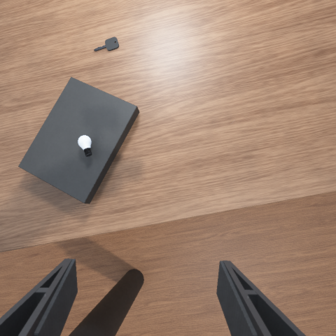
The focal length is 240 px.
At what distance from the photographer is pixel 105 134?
0.42m

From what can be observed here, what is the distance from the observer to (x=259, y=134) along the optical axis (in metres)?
0.44

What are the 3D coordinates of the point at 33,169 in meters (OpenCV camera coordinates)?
(-0.243, 0.002, 0.419)

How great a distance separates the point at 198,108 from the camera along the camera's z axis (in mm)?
451

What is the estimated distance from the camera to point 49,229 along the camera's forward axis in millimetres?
425

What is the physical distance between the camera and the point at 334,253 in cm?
104.7

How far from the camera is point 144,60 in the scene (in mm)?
476

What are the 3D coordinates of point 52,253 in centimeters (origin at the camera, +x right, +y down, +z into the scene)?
(-54.7, 40.6, 110.8)

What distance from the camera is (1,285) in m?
1.09

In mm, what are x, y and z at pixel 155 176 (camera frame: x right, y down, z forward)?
(-23, 16, 432)

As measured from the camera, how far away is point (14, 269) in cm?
110.5

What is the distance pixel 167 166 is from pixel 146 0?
358mm

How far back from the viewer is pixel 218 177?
42.6 cm

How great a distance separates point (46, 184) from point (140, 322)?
87.9 centimetres

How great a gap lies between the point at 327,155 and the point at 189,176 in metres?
0.23

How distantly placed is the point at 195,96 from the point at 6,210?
41.7 cm
